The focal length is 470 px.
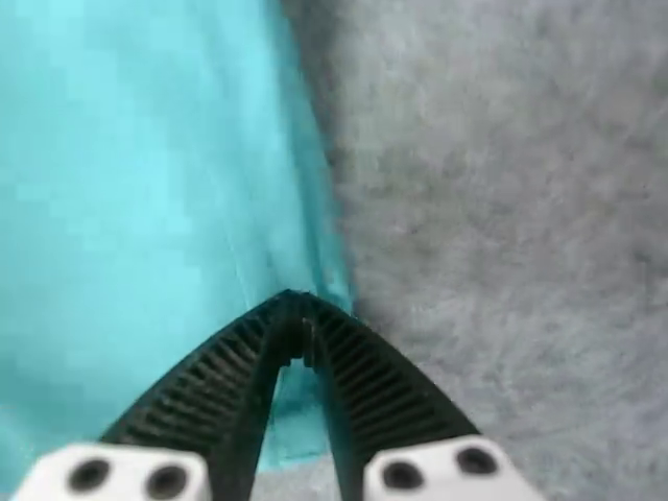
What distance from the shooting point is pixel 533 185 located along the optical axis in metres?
0.11

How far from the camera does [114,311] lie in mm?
136

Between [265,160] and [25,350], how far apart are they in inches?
3.84

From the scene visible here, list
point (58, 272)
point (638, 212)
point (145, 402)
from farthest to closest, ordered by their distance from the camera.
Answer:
point (58, 272), point (638, 212), point (145, 402)

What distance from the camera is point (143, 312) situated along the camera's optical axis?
13.5cm

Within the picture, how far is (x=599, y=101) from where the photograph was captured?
0.10m

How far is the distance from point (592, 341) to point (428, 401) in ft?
0.19

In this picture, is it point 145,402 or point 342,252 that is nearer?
point 145,402

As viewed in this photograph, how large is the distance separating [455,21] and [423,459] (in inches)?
3.55

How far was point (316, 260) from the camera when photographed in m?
0.12

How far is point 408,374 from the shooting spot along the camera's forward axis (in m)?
0.10

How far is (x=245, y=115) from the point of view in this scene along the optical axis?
11.3 cm

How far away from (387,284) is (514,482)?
0.199 ft

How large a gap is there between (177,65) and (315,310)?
6.7 centimetres

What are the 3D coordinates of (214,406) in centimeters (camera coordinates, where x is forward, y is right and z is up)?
(8.9, -2.1, -3.1)

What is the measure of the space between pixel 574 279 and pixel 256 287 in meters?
0.08

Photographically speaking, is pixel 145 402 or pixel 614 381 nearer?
pixel 145 402

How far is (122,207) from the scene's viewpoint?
12.5cm

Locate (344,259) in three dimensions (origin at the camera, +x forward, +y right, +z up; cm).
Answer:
(12.6, 0.5, -0.4)

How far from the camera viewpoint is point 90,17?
0.363 feet

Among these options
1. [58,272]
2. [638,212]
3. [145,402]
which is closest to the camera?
[145,402]

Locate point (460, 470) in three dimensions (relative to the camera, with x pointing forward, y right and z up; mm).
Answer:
(75, 21, -36)
